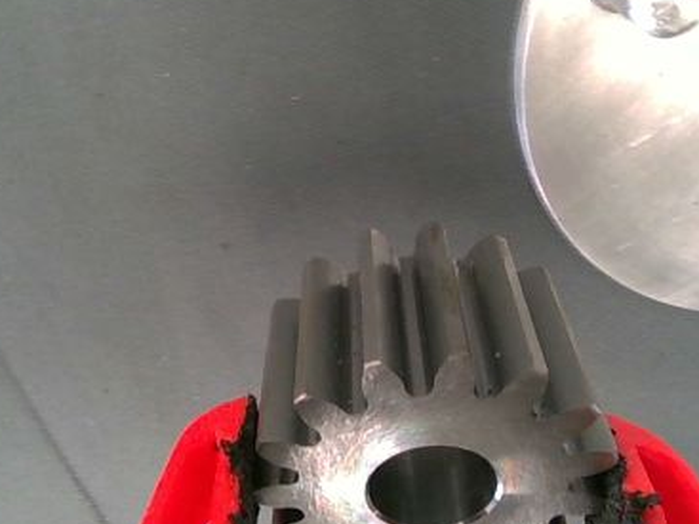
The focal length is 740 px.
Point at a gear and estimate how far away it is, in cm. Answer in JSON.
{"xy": [395, 408], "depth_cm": 8.0}
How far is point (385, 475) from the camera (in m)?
0.093
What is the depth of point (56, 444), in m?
0.210
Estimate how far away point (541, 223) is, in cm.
17.9
